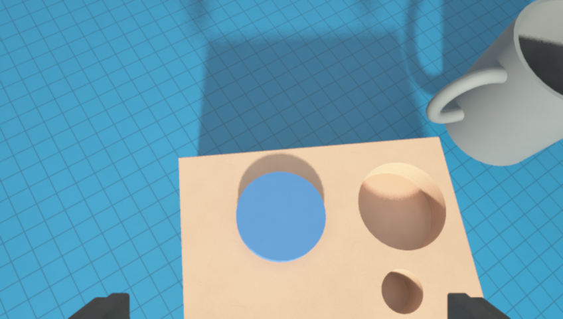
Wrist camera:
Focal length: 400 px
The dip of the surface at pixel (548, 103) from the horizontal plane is 90°.
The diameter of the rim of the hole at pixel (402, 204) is 5.1 centimeters.
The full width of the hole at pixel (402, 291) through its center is 2.2 centimeters.
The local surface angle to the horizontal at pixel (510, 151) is 90°.
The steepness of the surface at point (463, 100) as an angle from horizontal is 90°.
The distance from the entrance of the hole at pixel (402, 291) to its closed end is 2.0 centimeters.
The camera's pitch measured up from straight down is 21°.
